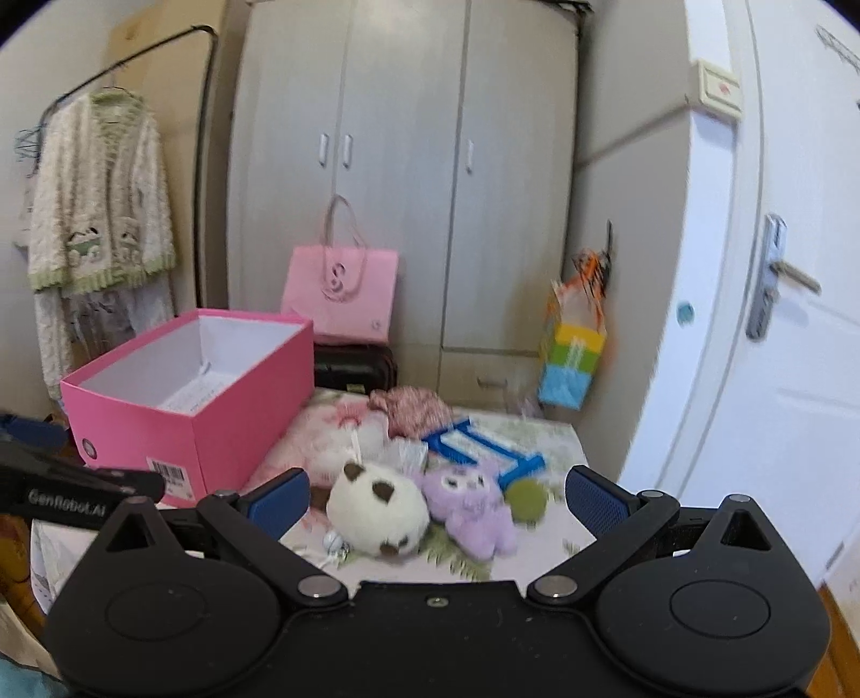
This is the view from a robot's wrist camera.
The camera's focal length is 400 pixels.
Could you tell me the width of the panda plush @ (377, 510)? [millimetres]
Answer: roughly 81 mm
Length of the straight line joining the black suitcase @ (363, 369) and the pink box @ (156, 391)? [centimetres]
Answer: roughly 62.1 cm
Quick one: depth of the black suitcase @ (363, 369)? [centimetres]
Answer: roughly 104.0 cm
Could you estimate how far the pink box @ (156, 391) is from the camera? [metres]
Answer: roughly 0.451 m
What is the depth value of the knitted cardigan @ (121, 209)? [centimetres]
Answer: roughly 88.4 cm
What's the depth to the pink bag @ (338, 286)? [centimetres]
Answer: roughly 105.5 cm
